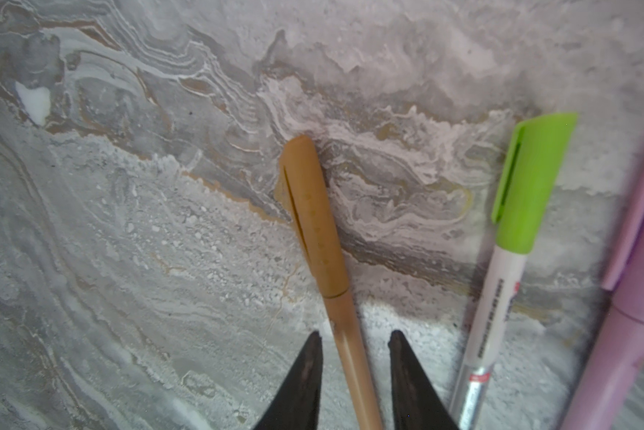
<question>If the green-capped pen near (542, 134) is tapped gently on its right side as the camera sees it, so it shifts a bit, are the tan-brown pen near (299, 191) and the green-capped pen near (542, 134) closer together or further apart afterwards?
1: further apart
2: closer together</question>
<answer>2: closer together</answer>
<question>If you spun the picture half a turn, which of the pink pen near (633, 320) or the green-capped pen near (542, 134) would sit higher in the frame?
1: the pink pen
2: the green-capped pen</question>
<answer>1: the pink pen</answer>
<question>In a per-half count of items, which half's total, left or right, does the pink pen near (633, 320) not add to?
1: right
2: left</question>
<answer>2: left</answer>
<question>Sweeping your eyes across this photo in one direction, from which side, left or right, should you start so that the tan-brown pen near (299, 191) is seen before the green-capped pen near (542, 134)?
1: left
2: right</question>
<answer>1: left</answer>
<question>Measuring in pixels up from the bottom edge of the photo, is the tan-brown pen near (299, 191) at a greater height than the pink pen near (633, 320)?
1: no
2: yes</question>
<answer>2: yes</answer>
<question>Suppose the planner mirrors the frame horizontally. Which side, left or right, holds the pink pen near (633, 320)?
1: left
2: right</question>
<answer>1: left</answer>
